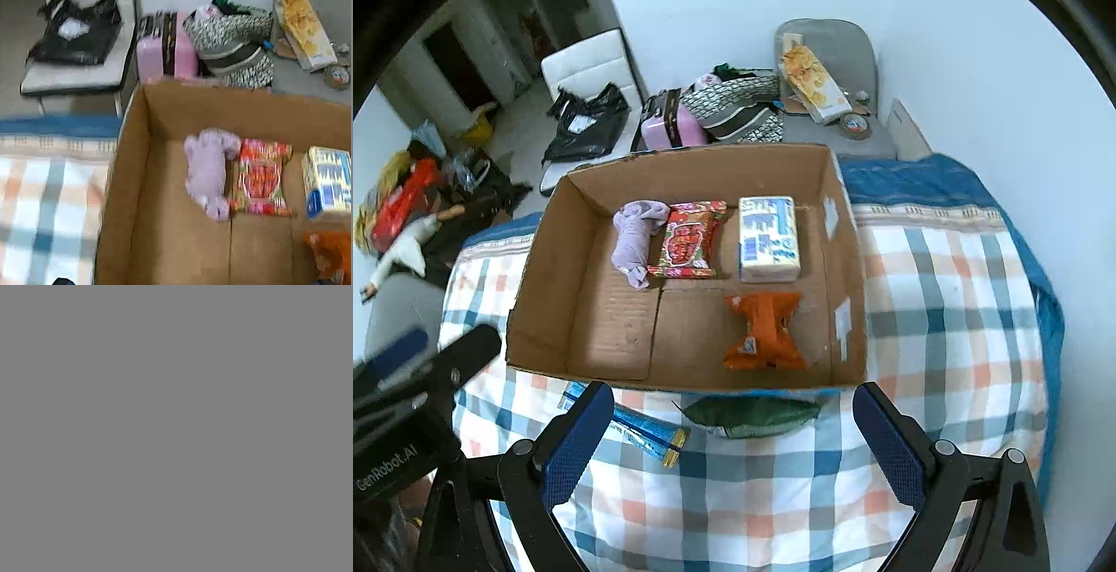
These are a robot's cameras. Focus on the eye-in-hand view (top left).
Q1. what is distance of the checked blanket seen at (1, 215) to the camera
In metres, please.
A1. 0.386 metres

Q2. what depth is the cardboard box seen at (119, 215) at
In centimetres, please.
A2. 32.1 centimetres

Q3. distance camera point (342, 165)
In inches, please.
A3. 14.3 inches

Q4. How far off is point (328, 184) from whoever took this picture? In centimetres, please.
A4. 34.6 centimetres

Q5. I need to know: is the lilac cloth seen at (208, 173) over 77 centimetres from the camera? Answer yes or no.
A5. no

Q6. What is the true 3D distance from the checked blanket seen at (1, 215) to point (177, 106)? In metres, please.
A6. 0.318 metres

